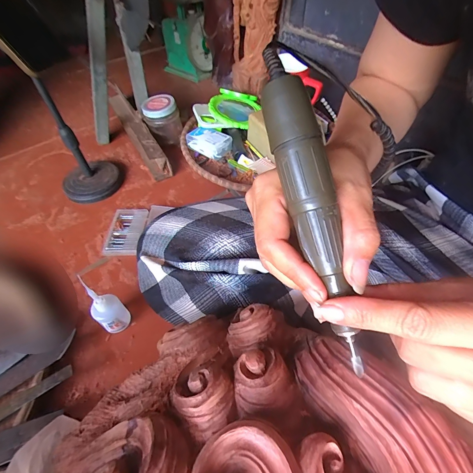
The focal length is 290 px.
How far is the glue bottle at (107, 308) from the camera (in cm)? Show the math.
Edges: (77, 275), (127, 327)
Real span parallel to the image plane: about 9.1 cm
Span in the image = sqrt((127 - 77)^2 + (327 - 275)^2) = 72 px
Depth = focal length * real span / span in the image = 290 * 9.1 / 72 = 36.7 cm
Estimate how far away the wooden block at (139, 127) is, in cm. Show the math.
Edges: (108, 82), (168, 177)
Real span parallel to the image plane: about 26.4 cm
Span in the image = sqrt((168 - 108)^2 + (177 - 82)^2) = 112 px
Depth = focal length * real span / span in the image = 290 * 26.4 / 112 = 68.4 cm
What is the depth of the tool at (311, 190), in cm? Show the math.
Edges: (274, 47), (356, 375)
Real span parallel to the image plane: about 18.8 cm
Span in the image = sqrt((356 - 274)^2 + (375 - 47)^2) = 338 px
Depth = focal length * real span / span in the image = 290 * 18.8 / 338 = 16.1 cm
